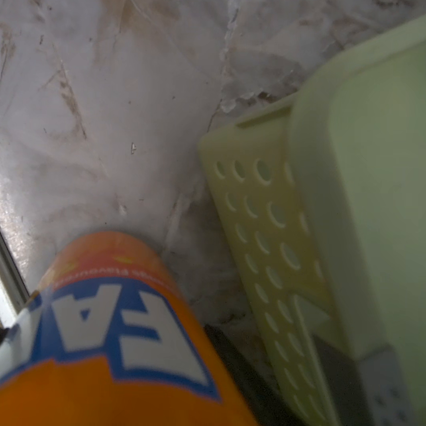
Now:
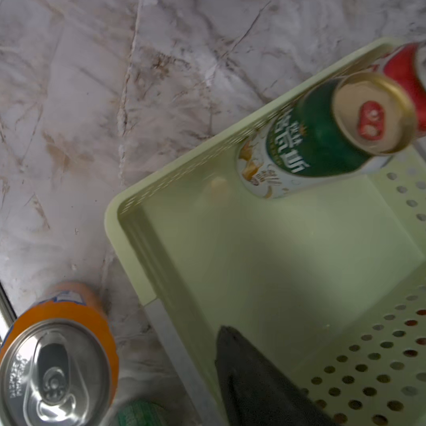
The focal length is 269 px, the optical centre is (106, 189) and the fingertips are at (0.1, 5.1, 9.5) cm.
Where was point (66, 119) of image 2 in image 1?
out of view
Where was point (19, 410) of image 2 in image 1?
out of view
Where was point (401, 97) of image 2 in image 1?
out of view
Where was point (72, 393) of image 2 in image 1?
out of view
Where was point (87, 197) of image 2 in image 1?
[159, 87]
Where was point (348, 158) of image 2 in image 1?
out of view
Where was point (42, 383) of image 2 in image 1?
out of view
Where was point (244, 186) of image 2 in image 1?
out of view
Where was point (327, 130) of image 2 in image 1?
out of view
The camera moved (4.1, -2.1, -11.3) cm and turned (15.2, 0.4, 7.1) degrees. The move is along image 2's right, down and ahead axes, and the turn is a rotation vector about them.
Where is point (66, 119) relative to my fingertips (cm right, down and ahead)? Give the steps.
In image 1: out of view, so can't triangulate
Depth by eye ≈ 27.8 cm
Right of the camera ≈ -4.2 cm
Down from the camera ≈ -6.7 cm
From the fingertips = (right, down, depth) - fingertips = (-4.2, -6.7, 27.8) - (0.1, 5.1, 9.5) = (-4.3, -11.8, 18.3) cm
Between the fingers? no
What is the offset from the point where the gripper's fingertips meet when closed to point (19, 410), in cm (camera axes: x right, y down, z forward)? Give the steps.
In image 1: out of view, so can't triangulate
Depth by eye ≈ 12.4 cm
Right of the camera ≈ -4.0 cm
Down from the camera ≈ 9.5 cm
From the fingertips = (right, down, depth) - fingertips = (-4.0, 9.5, 12.4) - (0.1, 5.1, 9.5) = (-4.1, 4.4, 2.9) cm
Between the fingers? no
